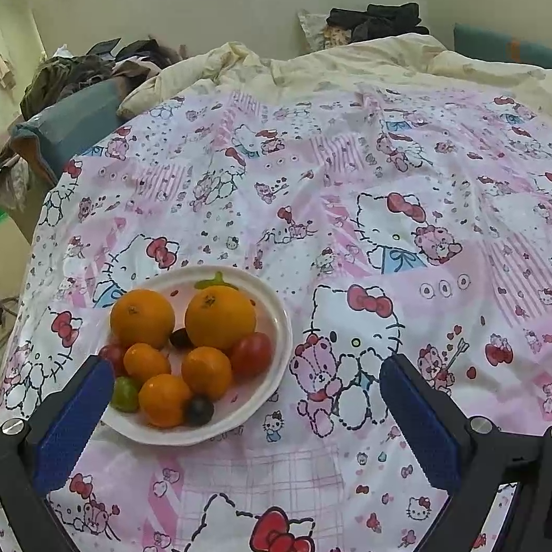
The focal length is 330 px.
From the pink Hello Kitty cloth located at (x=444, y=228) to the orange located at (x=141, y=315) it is 33.1cm.
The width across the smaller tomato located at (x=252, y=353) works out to 3.7cm.
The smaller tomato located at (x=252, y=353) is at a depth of 25.0cm.
